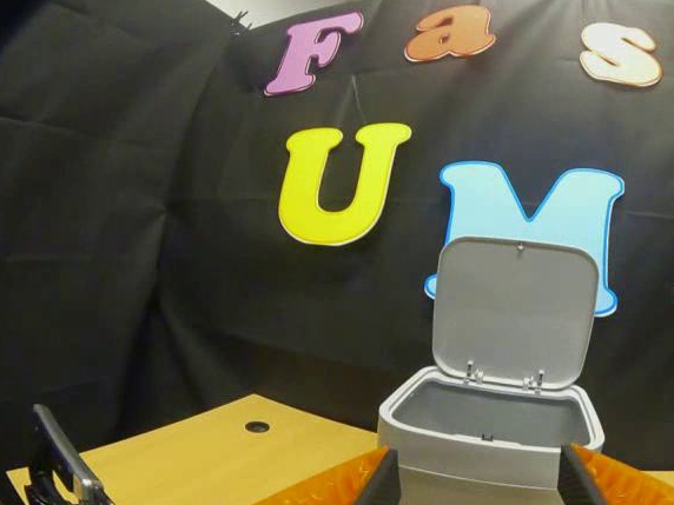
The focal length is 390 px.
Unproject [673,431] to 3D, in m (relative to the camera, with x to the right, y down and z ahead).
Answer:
(0.598, 0.386, 0.412)

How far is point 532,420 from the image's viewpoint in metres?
0.359

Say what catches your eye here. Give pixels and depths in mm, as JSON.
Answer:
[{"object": "garbage bin", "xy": [487, 480], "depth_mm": 217}]

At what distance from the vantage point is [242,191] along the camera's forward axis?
90.5 centimetres

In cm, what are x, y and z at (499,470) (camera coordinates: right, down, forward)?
(10.5, 18.1, 21.2)

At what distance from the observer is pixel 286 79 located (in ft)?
2.972

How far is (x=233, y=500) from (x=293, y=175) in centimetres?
71.5

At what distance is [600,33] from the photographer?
1.768 feet

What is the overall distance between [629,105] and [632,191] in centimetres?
20.7

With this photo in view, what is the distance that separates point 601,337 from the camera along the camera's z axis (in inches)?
19.90

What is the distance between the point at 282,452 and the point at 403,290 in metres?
0.433

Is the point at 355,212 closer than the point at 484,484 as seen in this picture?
No

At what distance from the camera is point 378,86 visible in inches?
30.47

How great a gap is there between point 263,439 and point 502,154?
30.82 inches

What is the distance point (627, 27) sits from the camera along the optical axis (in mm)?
506

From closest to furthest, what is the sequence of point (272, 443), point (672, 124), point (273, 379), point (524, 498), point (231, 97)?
1. point (524, 498)
2. point (672, 124)
3. point (272, 443)
4. point (273, 379)
5. point (231, 97)

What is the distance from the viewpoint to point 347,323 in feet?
2.447
